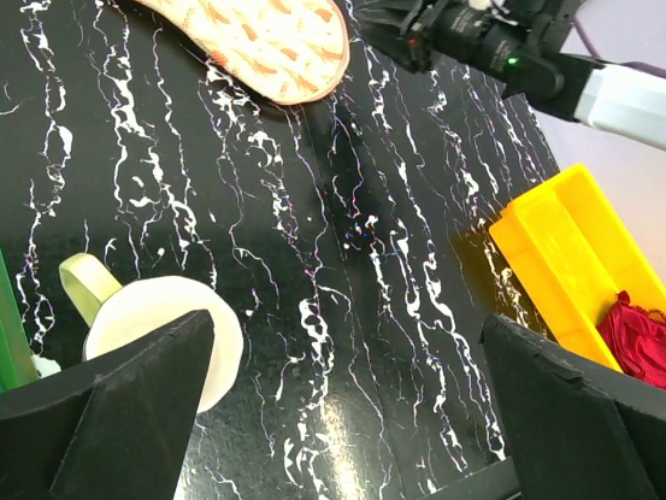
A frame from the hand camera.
Input: Is the point at (153, 374) nearer to the point the photo was taken from than the point at (161, 264)?
Output: yep
Input: Is the point at (370, 182) nearer to the point the photo was taken from than the point at (612, 29)?
Output: yep
Input: Is the point at (616, 423) nearer to the point the photo was taken from than the point at (377, 299)?
Output: yep
Input: At what distance from the camera does the point at (37, 435) appear (inches)? Leave out the unit.
Output: 2.7
Input: How far would I have to move to get from the point at (377, 299) to the point at (161, 264) in a straight line (inches)? Leave out the unit.
Output: 8.5
Input: how far between the point at (37, 435) and the point at (612, 29)
Give it in inches. Leave out the unit.
Output: 39.7
Input: Distance between the point at (153, 374) and the point at (370, 182) please
Give it in inches. Leave out the unit.
Output: 18.7
